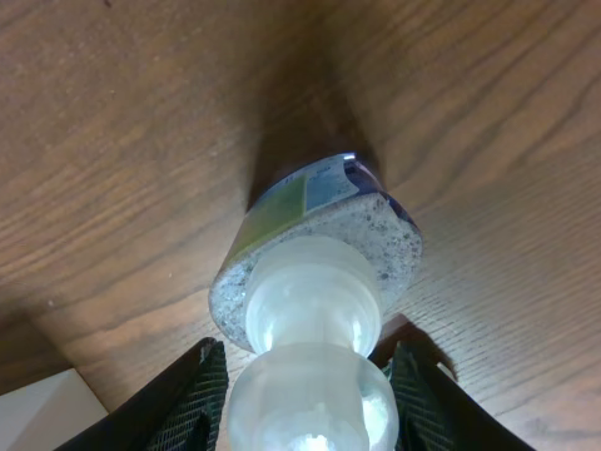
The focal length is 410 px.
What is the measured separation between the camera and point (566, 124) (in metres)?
0.22

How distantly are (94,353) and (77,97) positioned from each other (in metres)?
0.17

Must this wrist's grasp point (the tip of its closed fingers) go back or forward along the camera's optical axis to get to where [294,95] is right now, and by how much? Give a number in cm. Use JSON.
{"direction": "forward", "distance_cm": 12.0}

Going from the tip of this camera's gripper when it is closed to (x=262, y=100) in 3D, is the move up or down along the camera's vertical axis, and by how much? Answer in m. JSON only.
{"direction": "up", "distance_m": 0.101}

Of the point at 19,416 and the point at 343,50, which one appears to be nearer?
the point at 343,50

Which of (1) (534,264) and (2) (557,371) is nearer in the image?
(1) (534,264)

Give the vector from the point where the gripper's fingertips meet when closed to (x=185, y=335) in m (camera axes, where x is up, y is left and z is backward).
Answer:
(-0.038, 0.076, -0.174)

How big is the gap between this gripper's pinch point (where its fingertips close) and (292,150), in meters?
0.15

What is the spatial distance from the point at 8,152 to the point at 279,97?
0.16 metres

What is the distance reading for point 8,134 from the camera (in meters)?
0.23

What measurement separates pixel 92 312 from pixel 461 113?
25.6 cm

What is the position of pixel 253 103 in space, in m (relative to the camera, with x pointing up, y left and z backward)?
(0.065, 0.025, -0.217)

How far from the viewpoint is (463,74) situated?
209 mm

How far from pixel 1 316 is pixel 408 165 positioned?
0.28 meters

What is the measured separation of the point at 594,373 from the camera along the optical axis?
0.27 meters

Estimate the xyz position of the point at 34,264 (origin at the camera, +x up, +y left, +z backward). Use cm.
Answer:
(-2.5, 16.7, -25.4)

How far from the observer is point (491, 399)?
0.28 metres

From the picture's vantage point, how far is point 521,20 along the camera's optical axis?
0.654 feet

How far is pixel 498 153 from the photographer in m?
0.22

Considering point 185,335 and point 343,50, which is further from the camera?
point 185,335

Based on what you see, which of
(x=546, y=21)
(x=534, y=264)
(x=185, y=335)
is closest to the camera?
(x=546, y=21)

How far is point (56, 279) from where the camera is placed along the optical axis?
0.846 feet

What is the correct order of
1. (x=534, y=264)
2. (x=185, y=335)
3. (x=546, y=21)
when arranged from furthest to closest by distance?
1. (x=185, y=335)
2. (x=534, y=264)
3. (x=546, y=21)

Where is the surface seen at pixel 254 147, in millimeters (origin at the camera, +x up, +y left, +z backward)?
(43, 25, -225)

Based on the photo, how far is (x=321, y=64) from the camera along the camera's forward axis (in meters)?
0.21

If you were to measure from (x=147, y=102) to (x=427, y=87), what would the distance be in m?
0.15

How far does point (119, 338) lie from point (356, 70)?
225 mm
